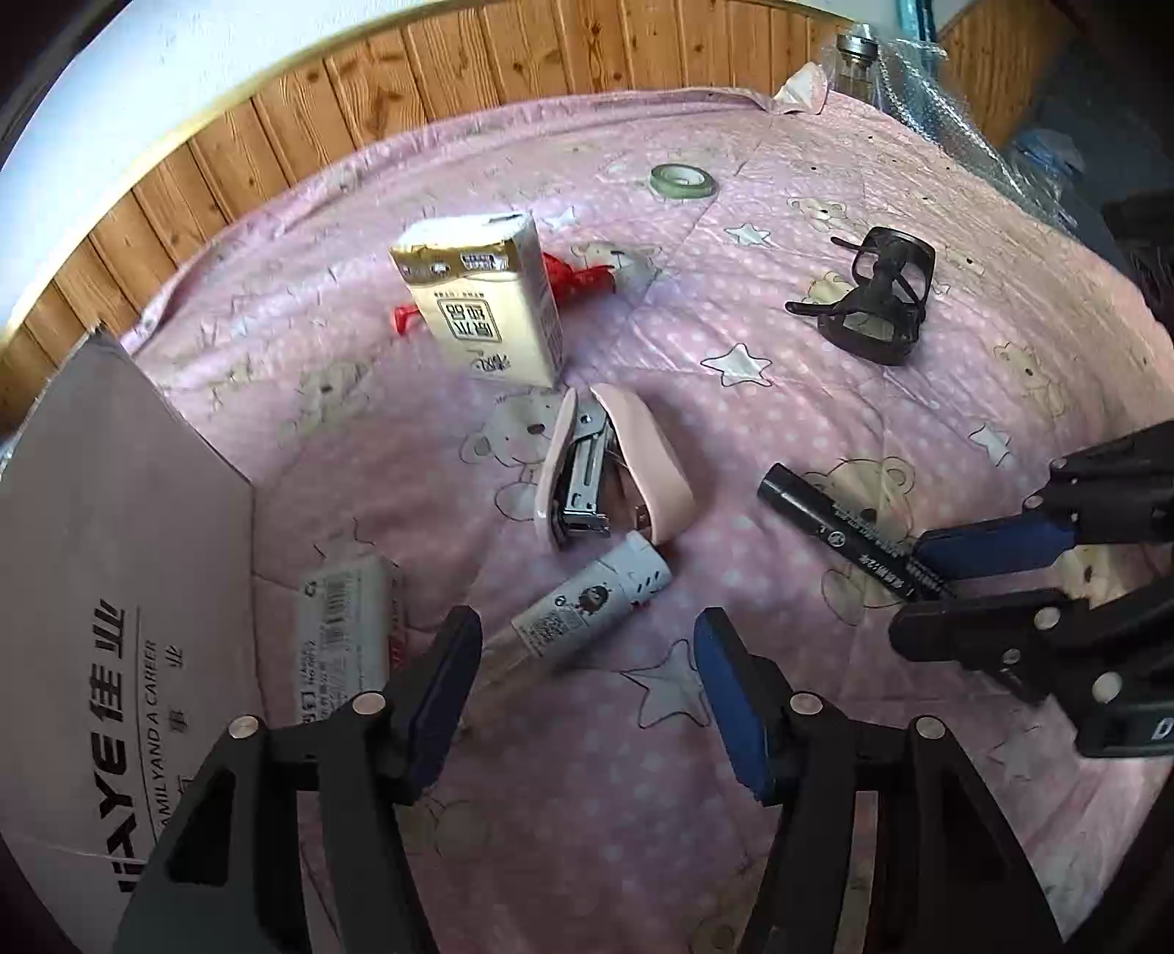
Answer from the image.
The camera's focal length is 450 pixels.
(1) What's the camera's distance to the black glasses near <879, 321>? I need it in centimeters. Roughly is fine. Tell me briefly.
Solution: It's 16 centimeters away.
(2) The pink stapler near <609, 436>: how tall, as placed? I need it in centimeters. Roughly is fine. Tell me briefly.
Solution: It stands 2 centimeters high.
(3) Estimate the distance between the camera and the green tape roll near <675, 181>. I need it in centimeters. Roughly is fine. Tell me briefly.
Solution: Around 27 centimeters.
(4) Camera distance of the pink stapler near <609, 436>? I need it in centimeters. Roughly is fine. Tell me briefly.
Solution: Roughly 14 centimeters.
